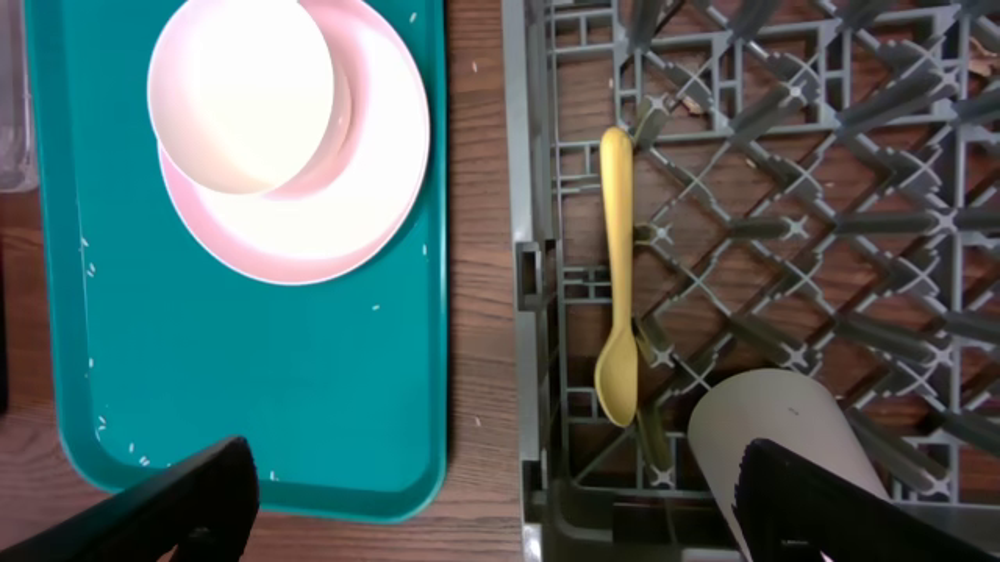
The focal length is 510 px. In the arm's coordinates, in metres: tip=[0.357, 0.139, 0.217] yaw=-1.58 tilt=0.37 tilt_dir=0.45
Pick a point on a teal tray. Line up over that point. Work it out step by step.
Teal tray: at (236, 408)
Going straight down, the gripper lands at: (546, 330)
Gap right in the image: about -0.227 m
Gap up in the image: about -0.086 m
Image right, in the arm's axes = (cos(yaw), sin(yaw)) = (cos(-1.58), sin(-1.58)) = (-0.009, -1.000)
Image up, in the arm's axes = (-sin(yaw), cos(yaw)) = (1.000, -0.009)
Move = gap right * image right + gap up * image up = -0.227 * (-0.009, -1.000) + (-0.086) * (1.000, -0.009) = (-0.084, 0.228) m
Target = tip + move = (0.357, 0.139) + (-0.084, 0.228) = (0.273, 0.367) m
Distance to move = sqrt((-0.084)^2 + 0.228^2) = 0.243 m
Lined up before moving (within 0.02 m)? 0.243 >= 0.02, so no
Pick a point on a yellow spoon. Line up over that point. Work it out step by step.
Yellow spoon: at (617, 266)
Going straight down, the gripper lands at: (546, 330)
Gap right in the image: about 0.032 m
Gap up in the image: about 0.025 m
Image right, in the arm's axes = (cos(yaw), sin(yaw)) = (cos(-1.58), sin(-1.58)) = (-0.009, -1.000)
Image up, in the arm's axes = (-sin(yaw), cos(yaw)) = (1.000, -0.009)
Move = gap right * image right + gap up * image up = 0.032 * (-0.009, -1.000) + 0.025 * (1.000, -0.009) = (0.025, -0.032) m
Target = tip + move = (0.357, 0.139) + (0.025, -0.032) = (0.382, 0.107) m
Distance to move = sqrt(0.025^2 + (-0.032)^2) = 0.041 m
Lined up before moving (within 0.02 m)? 0.041 >= 0.02, so no
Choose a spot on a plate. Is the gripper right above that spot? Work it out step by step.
Plate: at (314, 234)
Going straight down, the gripper lands at: (546, 330)
Gap right in the image: about -0.160 m
Gap up in the image: about 0.039 m
Image right, in the arm's axes = (cos(yaw), sin(yaw)) = (cos(-1.58), sin(-1.58)) = (-0.009, -1.000)
Image up, in the arm's axes = (-sin(yaw), cos(yaw)) = (1.000, -0.009)
Move = gap right * image right + gap up * image up = -0.160 * (-0.009, -1.000) + 0.039 * (1.000, -0.009) = (0.040, 0.160) m
Target = tip + move = (0.357, 0.139) + (0.040, 0.160) = (0.397, 0.299) m
Distance to move = sqrt(0.040^2 + 0.160^2) = 0.165 m
Lined up (within 0.02 m)? 0.165 >= 0.02, so no
